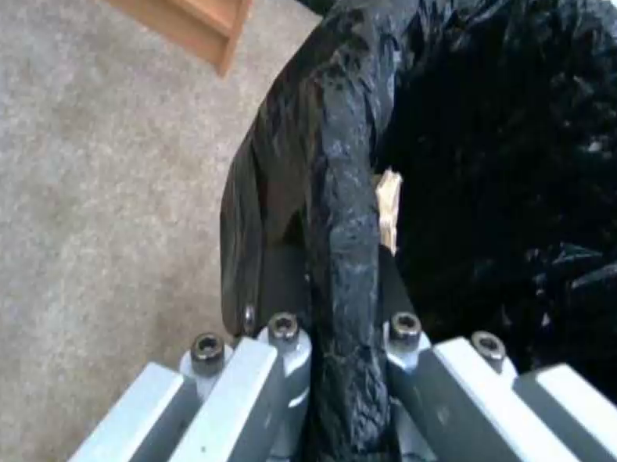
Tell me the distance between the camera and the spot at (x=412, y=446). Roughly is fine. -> 86 mm
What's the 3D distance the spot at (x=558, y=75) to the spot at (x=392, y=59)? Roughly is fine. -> 103 mm
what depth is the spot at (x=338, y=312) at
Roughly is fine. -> 87 mm
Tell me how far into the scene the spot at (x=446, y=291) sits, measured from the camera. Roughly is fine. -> 249 mm
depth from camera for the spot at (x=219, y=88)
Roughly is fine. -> 600 mm
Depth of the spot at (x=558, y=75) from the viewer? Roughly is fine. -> 181 mm
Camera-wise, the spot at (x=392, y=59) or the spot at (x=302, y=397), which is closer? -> the spot at (x=302, y=397)
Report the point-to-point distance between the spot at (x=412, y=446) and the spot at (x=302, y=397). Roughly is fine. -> 26 mm
